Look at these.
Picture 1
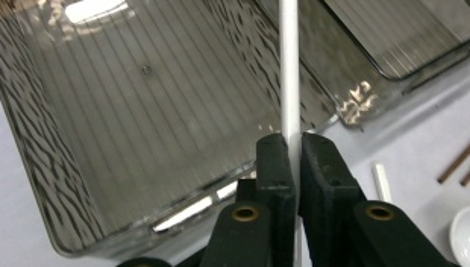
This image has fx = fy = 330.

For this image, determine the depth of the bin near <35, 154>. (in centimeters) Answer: Approximately 17.7 centimeters.
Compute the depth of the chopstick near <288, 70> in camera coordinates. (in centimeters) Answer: Approximately 9.2 centimeters.
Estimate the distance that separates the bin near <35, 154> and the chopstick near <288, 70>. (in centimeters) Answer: Approximately 14.7 centimeters.
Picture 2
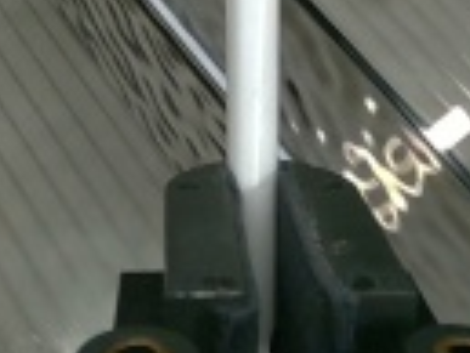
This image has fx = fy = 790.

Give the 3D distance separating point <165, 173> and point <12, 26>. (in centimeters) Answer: Approximately 8.6 centimeters.
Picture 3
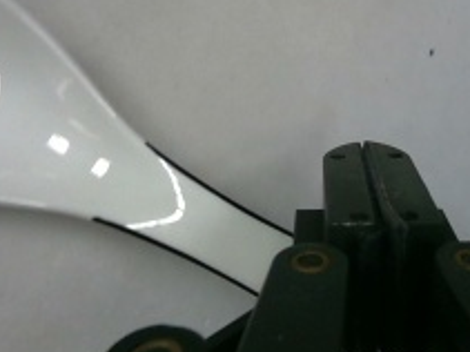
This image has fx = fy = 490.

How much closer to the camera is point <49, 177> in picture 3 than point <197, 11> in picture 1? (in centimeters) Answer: 18.6 centimeters.
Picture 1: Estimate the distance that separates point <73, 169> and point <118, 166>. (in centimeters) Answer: Approximately 2.8 centimeters.
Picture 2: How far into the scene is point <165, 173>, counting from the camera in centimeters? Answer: Approximately 27.6 centimeters.
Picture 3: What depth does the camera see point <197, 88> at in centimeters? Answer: Approximately 12.1 centimeters.
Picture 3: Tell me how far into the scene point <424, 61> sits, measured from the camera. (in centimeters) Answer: Approximately 12.6 centimeters.
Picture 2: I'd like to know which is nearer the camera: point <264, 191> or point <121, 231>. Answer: Point <264, 191>.
